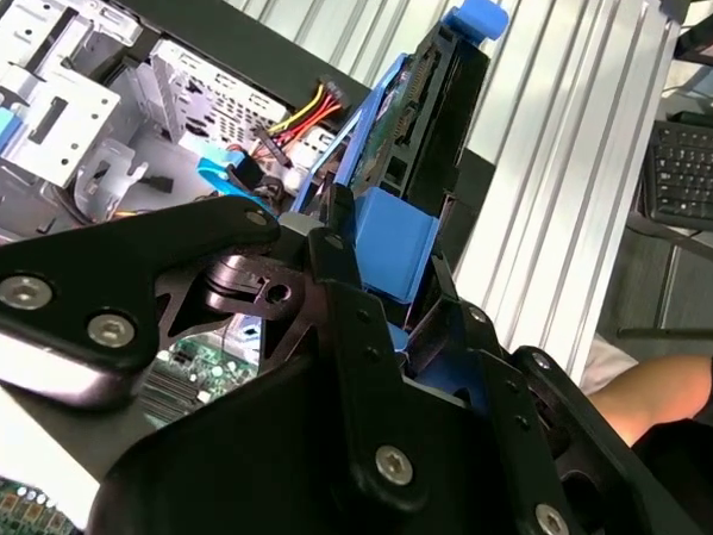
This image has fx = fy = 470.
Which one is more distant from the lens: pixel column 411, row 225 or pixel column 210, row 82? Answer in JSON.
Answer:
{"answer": "pixel column 210, row 82"}
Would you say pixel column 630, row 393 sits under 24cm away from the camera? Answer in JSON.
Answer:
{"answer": false}
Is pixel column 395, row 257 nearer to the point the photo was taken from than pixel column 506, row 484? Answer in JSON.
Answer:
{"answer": false}
